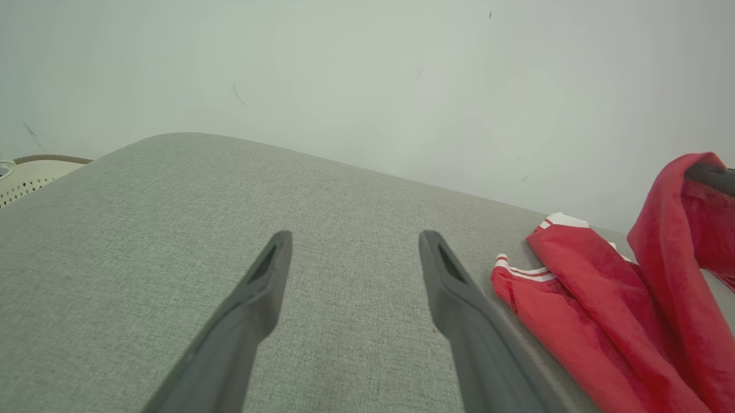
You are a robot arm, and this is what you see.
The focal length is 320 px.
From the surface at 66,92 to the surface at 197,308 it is 0.64 m.
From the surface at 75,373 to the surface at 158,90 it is 0.54 m.
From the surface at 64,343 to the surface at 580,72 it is 0.68 m.
